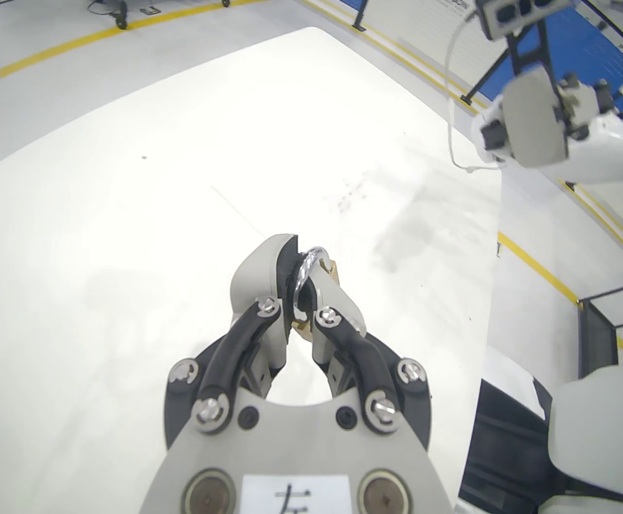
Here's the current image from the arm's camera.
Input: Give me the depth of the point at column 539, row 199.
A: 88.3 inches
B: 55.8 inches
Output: A
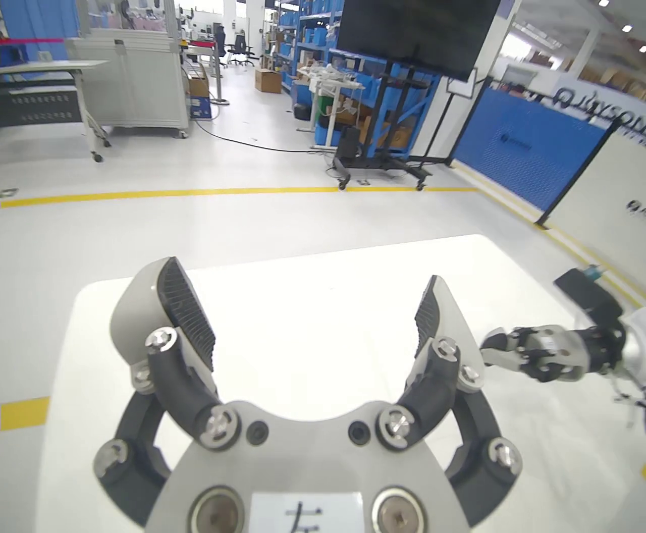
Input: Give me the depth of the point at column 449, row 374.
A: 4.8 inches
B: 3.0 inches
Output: B
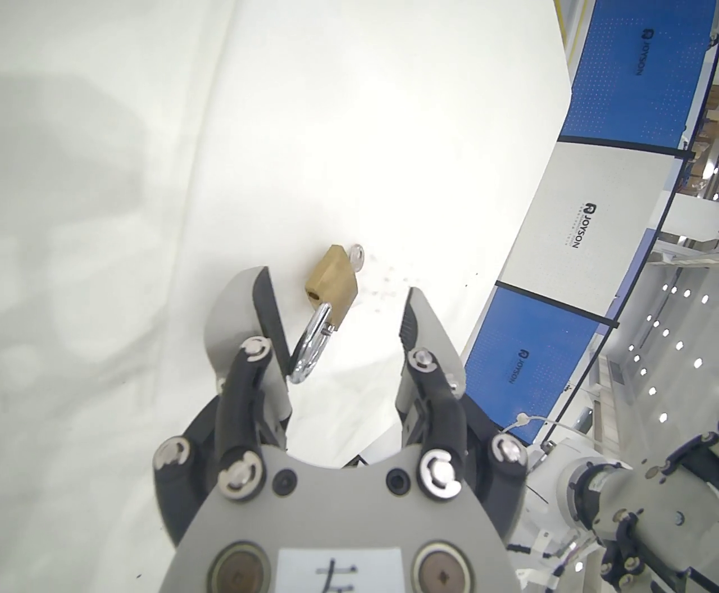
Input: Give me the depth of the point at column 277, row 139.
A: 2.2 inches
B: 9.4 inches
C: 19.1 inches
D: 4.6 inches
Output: D
